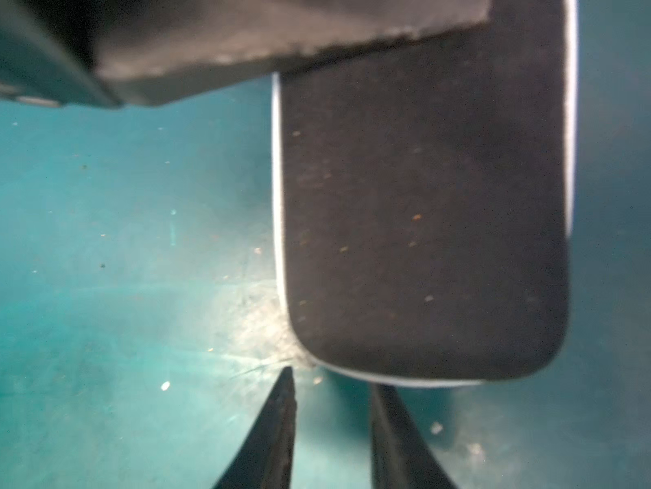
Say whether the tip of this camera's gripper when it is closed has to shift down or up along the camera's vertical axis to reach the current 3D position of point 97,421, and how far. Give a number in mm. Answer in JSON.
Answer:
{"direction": "down", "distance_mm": 32}

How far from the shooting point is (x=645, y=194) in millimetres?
96

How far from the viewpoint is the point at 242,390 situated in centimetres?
12.2

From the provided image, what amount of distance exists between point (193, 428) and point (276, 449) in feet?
0.247

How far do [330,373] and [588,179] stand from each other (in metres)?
0.119

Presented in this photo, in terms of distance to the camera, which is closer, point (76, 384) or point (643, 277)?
point (643, 277)

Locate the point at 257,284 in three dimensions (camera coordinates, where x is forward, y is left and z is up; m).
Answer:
(0.121, 0.030, -0.016)

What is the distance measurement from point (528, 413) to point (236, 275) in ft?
0.410

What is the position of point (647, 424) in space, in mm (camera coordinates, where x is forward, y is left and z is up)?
(96, -111, -58)

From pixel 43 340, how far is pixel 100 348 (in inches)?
1.39

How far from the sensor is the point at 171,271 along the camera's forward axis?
0.128m

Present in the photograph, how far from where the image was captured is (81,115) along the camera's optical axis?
0.456ft

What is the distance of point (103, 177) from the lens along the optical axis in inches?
5.35

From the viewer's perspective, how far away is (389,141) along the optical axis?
6.7 cm

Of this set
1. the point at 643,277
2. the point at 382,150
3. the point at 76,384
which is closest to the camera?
the point at 382,150

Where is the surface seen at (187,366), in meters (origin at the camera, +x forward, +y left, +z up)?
(0.126, 0.063, -0.052)

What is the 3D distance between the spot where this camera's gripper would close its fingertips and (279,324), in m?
0.034

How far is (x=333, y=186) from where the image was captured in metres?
0.071

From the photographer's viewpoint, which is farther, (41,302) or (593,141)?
(41,302)

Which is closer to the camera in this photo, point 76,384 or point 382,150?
point 382,150

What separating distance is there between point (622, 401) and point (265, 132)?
16.5 cm

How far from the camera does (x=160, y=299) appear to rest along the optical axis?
12.9 cm

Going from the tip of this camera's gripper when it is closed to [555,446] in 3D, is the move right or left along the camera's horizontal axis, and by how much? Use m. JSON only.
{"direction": "right", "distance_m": 0.083}

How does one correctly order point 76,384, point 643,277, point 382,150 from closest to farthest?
point 382,150 → point 643,277 → point 76,384

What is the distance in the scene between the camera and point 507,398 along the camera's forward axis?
0.340ft

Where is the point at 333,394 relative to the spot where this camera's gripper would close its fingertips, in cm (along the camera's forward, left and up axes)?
(1.8, -0.3, -0.9)

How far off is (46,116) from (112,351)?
0.121 meters
